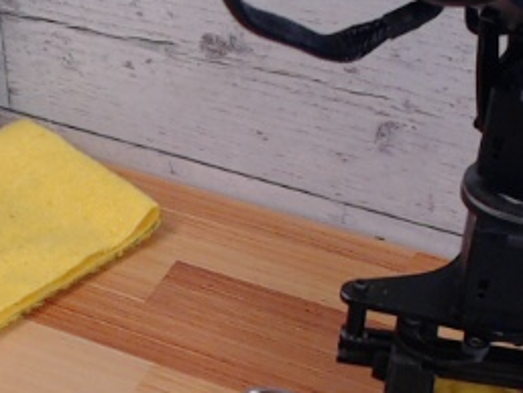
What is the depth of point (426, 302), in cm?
40.3
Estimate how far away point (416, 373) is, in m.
0.407
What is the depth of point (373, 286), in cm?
41.0
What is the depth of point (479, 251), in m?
0.378
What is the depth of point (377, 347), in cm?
41.5
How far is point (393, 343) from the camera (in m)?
0.416
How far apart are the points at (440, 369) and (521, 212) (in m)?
0.071
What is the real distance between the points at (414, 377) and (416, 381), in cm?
0.2
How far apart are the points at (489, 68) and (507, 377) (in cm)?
10.5
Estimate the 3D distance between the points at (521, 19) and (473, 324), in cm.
11.5
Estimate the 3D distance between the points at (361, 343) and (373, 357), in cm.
0.7
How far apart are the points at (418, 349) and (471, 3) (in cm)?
15.4
